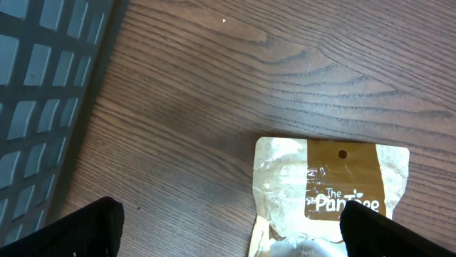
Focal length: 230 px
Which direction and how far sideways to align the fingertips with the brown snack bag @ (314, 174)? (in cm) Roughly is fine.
right by 7cm
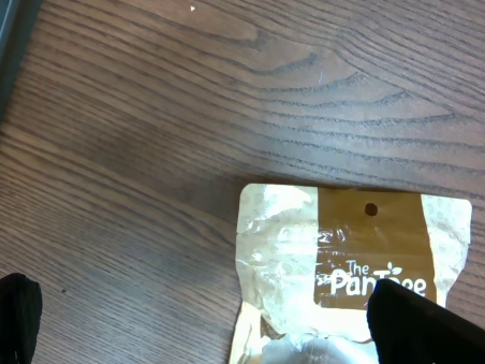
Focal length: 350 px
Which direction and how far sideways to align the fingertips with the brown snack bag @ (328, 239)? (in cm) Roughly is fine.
right by 7cm
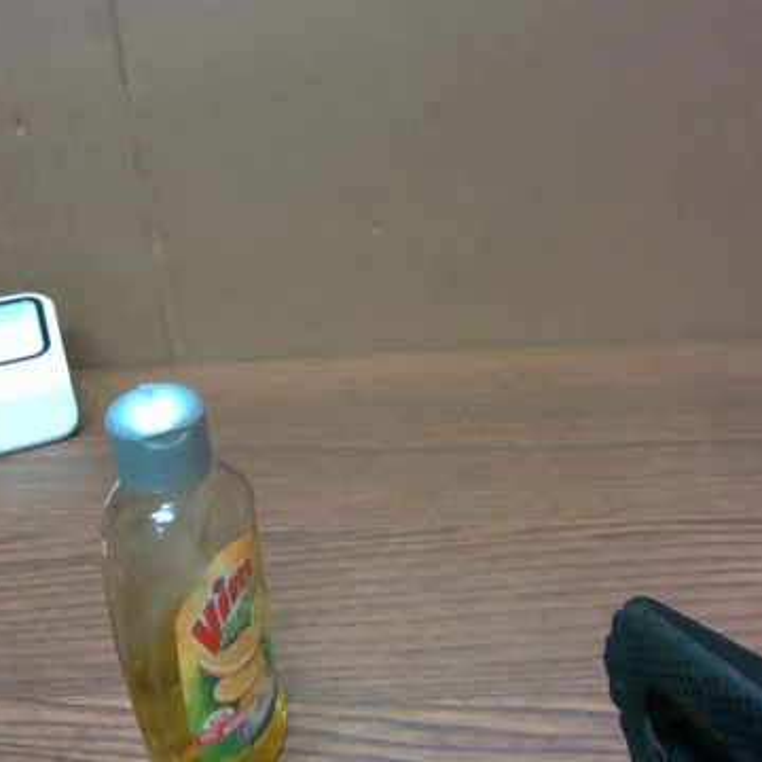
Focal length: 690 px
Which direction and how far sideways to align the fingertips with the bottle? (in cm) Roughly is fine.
left by 3cm
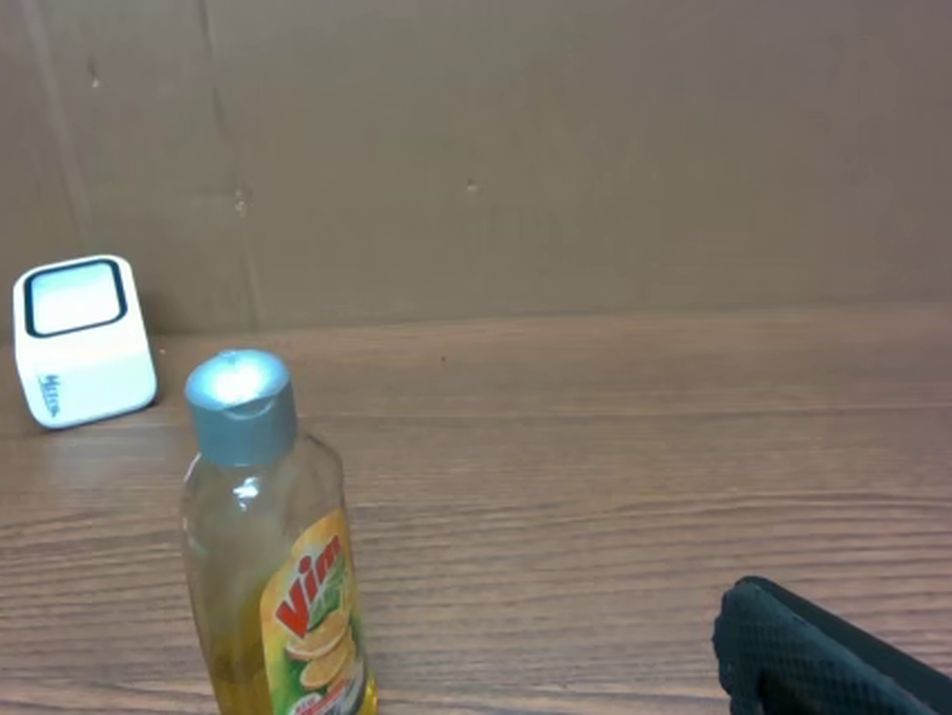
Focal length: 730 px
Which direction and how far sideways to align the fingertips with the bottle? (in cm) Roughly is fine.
left by 3cm
